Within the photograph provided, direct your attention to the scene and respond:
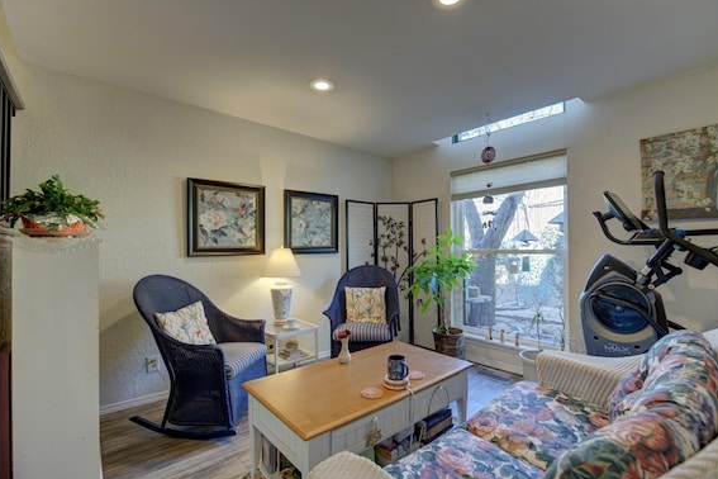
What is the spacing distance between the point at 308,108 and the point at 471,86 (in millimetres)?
1391

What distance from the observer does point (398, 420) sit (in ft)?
5.24

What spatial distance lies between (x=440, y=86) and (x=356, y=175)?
177 cm

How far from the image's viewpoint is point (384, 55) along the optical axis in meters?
2.07

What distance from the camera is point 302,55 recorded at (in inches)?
82.3

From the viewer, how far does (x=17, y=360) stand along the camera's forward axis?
1443 millimetres

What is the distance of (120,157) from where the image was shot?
8.47ft

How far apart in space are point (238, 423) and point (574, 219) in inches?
127

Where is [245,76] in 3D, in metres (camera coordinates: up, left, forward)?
(1.18, 0.82, 2.37)

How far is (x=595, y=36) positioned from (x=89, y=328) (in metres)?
3.17

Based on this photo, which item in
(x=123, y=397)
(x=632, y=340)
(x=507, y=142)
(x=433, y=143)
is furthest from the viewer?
(x=433, y=143)

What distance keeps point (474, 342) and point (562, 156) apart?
2.11 meters

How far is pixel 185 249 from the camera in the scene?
284 centimetres

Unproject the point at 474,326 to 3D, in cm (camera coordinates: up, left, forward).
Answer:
(-102, -135, 365)

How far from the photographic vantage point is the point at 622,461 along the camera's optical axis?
61 cm

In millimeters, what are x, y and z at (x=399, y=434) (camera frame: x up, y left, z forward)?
(-1077, -227, 1733)

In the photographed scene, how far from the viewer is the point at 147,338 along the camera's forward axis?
266cm

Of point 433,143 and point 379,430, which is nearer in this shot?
point 379,430

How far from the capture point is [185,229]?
2850mm

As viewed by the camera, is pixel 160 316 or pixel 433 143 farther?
pixel 433 143

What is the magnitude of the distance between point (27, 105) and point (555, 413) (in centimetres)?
372

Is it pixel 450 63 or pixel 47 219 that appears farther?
pixel 450 63

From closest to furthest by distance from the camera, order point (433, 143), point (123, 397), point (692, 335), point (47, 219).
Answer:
point (692, 335) < point (47, 219) < point (123, 397) < point (433, 143)
